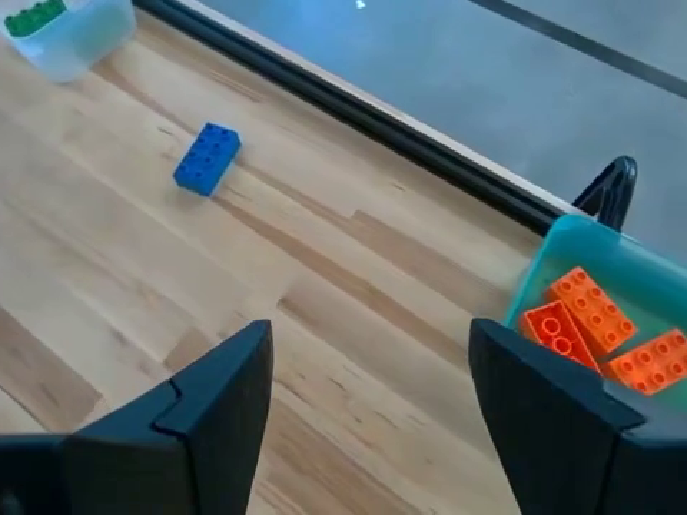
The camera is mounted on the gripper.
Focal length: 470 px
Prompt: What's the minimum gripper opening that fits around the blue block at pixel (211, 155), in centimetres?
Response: 3.4 cm.

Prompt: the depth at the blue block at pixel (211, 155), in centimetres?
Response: 42.2 cm.

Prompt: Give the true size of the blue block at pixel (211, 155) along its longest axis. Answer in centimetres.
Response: 6.7 cm.

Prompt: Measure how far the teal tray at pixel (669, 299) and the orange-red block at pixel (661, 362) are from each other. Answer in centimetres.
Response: 5.1 cm.

